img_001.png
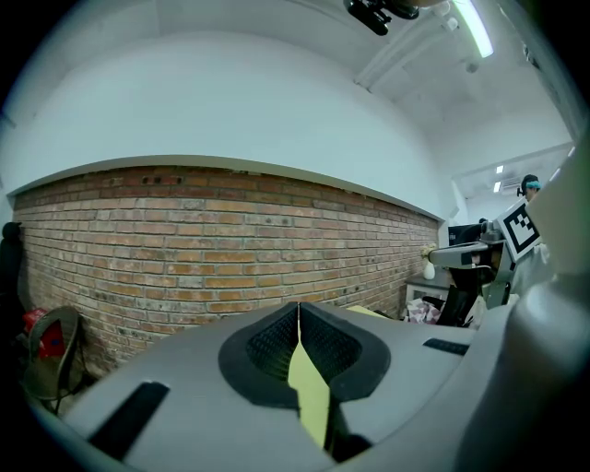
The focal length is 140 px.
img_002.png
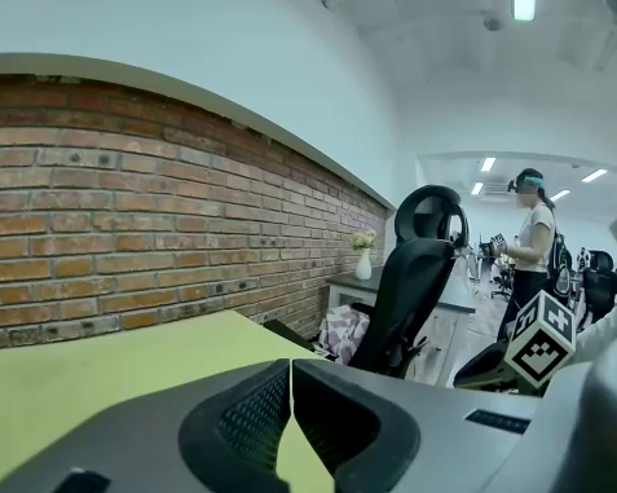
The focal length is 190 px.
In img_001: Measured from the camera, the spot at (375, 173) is 0.814 metres away.
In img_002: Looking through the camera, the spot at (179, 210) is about 0.537 metres away.
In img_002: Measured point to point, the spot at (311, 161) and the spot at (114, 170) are 0.919 metres apart.
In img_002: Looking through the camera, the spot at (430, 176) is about 2.600 metres away.
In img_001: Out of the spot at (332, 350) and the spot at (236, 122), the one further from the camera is the spot at (236, 122).
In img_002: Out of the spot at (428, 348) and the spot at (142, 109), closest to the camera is the spot at (142, 109).
